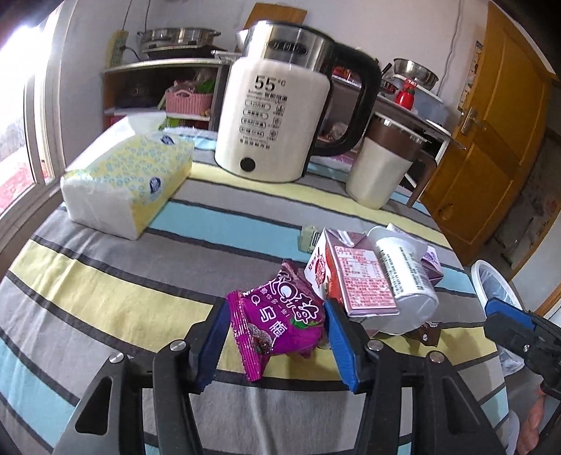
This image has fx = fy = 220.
distance camera the striped tablecloth located at (102, 281)
[millimeters]
Answer:
120
Distance of the snack packet located at (277, 317) from the lens in millimeters?
Answer:
111
what depth is the red-and-pink drink carton located at (352, 277) at
[millimeters]
Answer:
120
Looking at this photo, what's the depth of the white yogurt cup located at (405, 277) in millimeters?
Answer:
122
What's the depth to the tissue pack located at (127, 182) in millimeters?
Answer:
140
Compute the depth of the lidded jug located at (381, 167) in camera coordinates. [millimeters]
Answer:
275
How far is the surface at (346, 88) from the snack packet located at (277, 317) in millimeters?
Answer:
971
Depth to the kettle located at (277, 107), please. [millimeters]
Answer:
229
